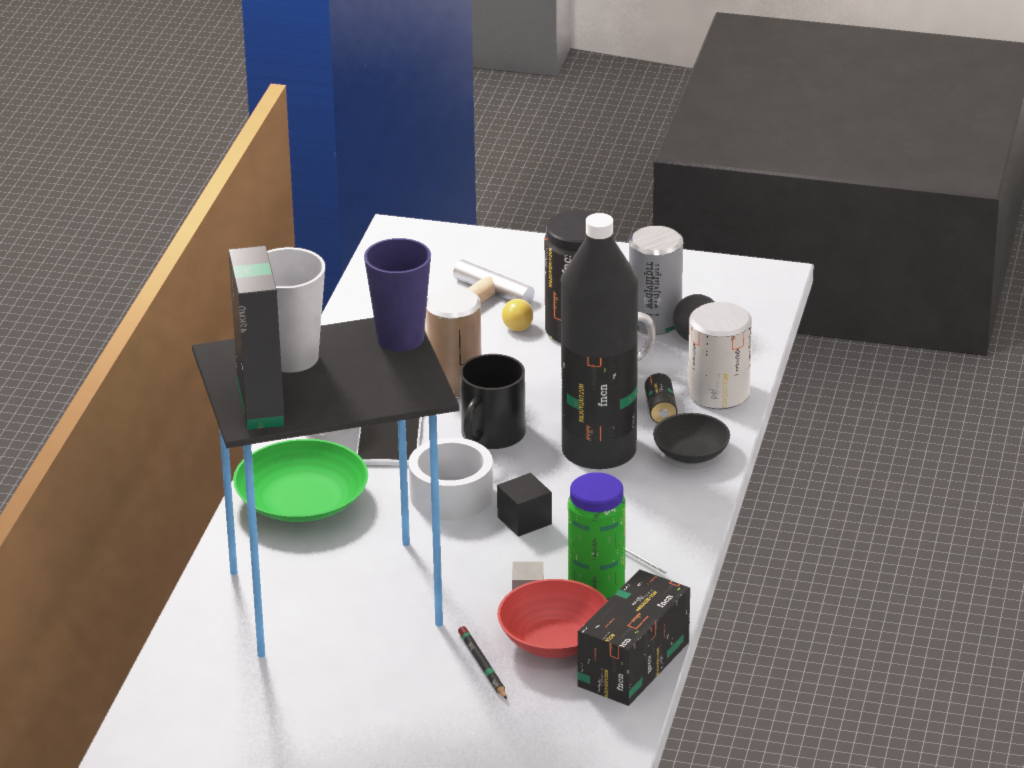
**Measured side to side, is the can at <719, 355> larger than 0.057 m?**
Yes.

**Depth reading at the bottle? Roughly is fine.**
3.8 m.

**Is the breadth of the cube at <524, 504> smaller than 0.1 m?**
Yes.

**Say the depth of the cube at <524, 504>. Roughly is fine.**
3.8 m.

